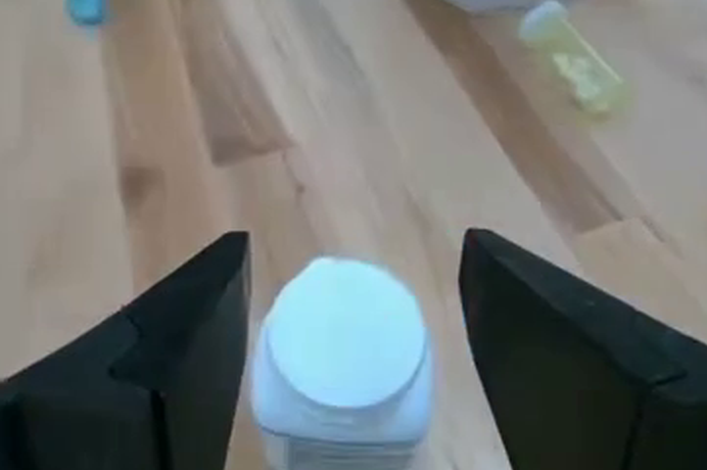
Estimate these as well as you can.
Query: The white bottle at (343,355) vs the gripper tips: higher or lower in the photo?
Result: Lower.
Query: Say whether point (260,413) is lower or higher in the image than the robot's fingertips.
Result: Lower.
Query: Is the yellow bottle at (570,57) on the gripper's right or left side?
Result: Right.
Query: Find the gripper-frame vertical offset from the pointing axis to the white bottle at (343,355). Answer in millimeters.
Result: 43 mm down.
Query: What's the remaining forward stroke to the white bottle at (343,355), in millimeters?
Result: 30 mm.
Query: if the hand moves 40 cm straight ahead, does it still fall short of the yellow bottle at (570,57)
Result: No.
